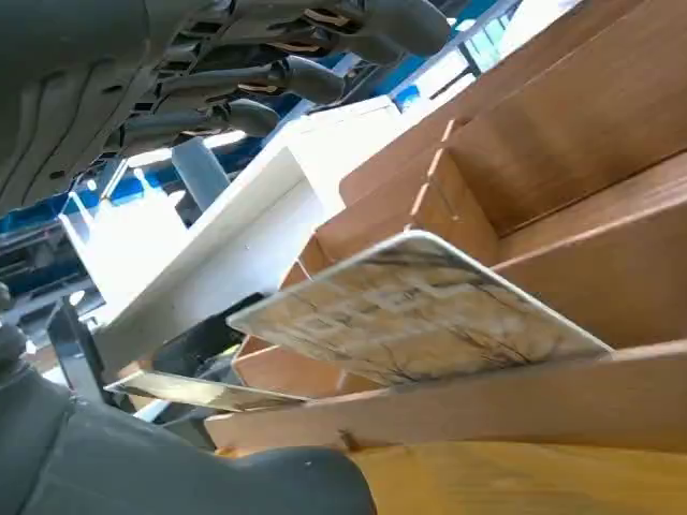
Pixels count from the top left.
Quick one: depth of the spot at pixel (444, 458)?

12 cm.

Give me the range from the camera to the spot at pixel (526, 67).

19 cm.

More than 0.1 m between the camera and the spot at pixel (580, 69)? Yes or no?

Yes.

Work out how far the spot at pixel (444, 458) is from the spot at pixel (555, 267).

5 cm.

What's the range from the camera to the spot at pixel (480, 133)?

20 cm.

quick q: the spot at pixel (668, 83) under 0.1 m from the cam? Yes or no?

No.

